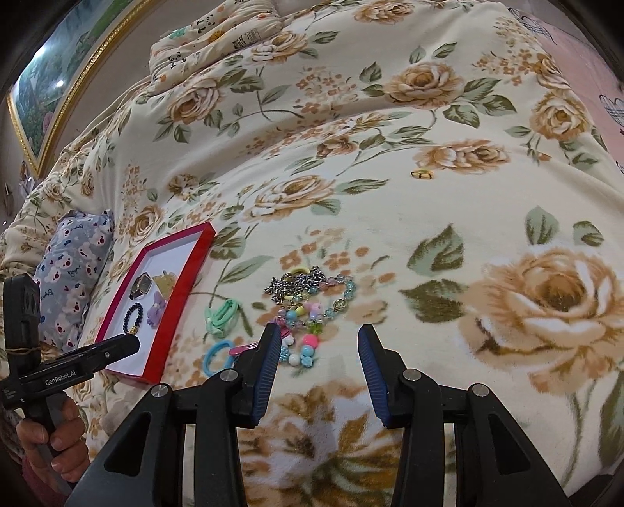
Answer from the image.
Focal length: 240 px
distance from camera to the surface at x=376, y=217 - 26 cm.
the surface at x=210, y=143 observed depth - 52 cm.
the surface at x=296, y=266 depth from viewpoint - 26 cm.
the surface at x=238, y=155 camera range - 55 cm.
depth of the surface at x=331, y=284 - 22 cm.
